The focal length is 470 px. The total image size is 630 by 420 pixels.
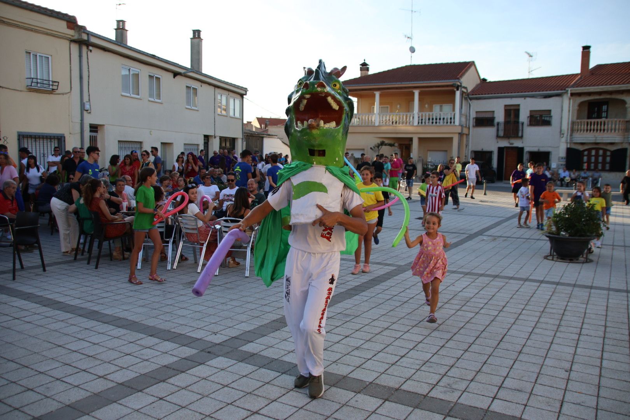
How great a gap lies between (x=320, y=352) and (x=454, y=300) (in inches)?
134

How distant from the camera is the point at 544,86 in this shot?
33.7 meters

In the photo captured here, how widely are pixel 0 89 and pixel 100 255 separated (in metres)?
8.92

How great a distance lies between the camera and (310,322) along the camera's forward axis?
3.75 meters

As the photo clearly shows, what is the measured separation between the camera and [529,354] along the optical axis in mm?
4773

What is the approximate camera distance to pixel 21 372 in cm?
421

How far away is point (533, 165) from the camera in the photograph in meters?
14.9

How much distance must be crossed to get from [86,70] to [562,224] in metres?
15.9

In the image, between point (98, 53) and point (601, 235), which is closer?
point (601, 235)

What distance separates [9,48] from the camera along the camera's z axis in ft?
47.4

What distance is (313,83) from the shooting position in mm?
3869

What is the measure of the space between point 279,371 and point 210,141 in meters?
23.3

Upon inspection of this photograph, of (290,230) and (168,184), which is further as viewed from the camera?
(168,184)

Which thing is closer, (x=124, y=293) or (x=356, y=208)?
(x=356, y=208)

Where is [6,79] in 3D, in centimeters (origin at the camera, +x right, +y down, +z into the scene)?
(-938, -395, 1438)

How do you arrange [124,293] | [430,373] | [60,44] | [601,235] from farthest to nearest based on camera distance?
[60,44] > [601,235] > [124,293] > [430,373]

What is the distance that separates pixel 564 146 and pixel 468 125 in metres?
6.56

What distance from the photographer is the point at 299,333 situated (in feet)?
12.9

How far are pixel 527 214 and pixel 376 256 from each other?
6537 millimetres

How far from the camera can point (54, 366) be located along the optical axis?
171 inches

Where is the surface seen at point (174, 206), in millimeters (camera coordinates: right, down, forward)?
(-2697, -63, 9078)

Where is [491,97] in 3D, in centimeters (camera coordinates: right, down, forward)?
(1278, -817, 3422)

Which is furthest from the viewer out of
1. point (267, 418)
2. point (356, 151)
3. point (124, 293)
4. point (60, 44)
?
point (356, 151)
